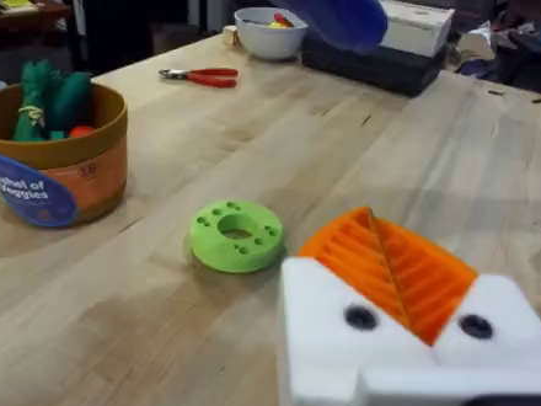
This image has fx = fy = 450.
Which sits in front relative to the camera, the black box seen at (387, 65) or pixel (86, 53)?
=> The black box seen at (387, 65)
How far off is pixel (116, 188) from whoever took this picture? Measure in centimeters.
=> Around 43.5 cm
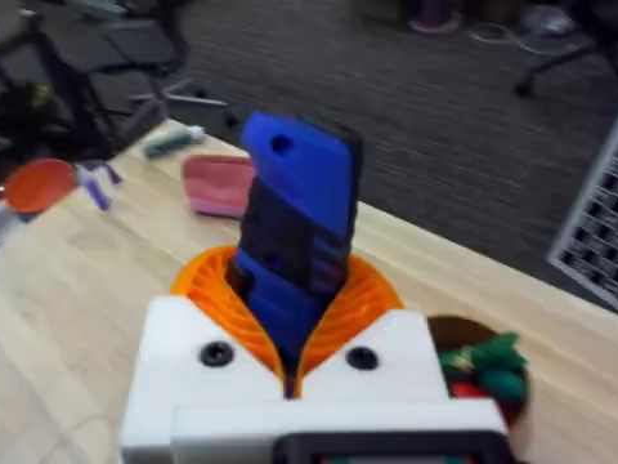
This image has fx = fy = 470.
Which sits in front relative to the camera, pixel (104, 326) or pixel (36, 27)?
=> Pixel (104, 326)
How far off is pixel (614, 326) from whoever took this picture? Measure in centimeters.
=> Around 61.1 cm
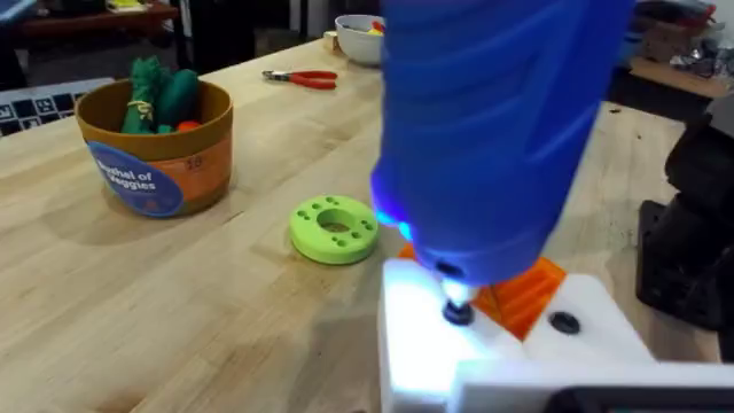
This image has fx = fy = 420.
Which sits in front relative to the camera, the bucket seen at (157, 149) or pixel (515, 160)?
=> Pixel (515, 160)
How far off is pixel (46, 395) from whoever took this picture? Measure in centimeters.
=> Around 26.9 cm
